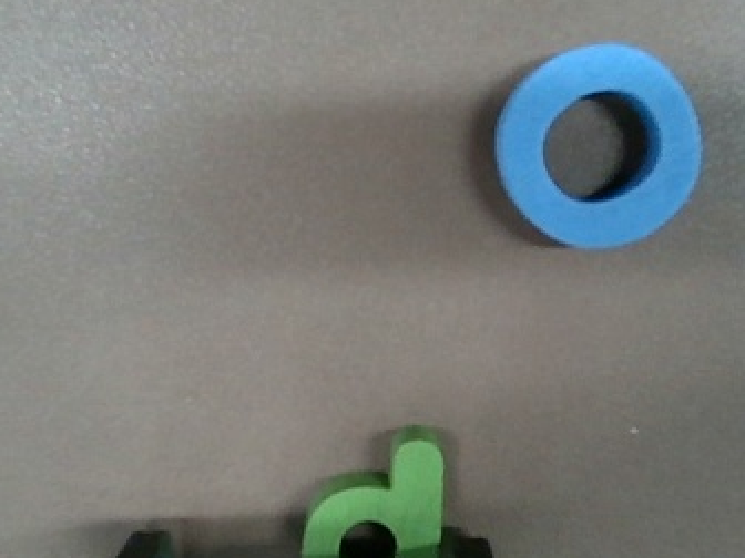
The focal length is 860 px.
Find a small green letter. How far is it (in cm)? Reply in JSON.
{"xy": [371, 525], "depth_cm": 15.7}
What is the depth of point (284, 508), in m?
0.156
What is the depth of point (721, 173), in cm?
14.5
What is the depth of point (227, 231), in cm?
14.7
